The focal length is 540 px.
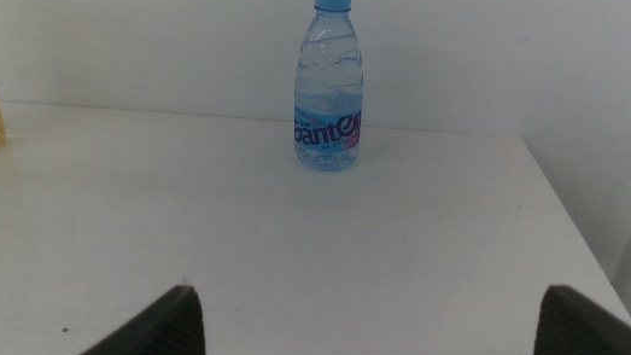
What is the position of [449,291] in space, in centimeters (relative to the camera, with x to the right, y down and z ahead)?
(9.6, 8.2, 38.7)

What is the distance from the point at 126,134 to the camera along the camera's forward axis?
0.590 m

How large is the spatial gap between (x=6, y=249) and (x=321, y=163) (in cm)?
27.1

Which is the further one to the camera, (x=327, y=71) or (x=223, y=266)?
(x=327, y=71)

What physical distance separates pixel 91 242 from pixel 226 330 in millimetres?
143

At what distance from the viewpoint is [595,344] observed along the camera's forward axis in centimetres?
9.1

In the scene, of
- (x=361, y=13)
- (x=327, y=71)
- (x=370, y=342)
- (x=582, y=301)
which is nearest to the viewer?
(x=582, y=301)

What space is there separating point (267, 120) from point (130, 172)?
0.185 m

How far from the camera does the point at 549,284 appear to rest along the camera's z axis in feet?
1.313

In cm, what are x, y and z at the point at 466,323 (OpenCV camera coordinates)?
(10.0, 9.7, 35.9)

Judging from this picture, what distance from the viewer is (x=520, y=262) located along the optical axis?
424 millimetres

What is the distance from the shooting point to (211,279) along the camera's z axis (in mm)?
385

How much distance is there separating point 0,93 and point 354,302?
1.679 feet

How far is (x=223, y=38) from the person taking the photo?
0.603 meters

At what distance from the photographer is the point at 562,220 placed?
0.485 m

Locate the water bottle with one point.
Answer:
(328, 85)

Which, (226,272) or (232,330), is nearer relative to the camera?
(232,330)

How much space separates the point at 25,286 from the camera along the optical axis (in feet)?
1.213
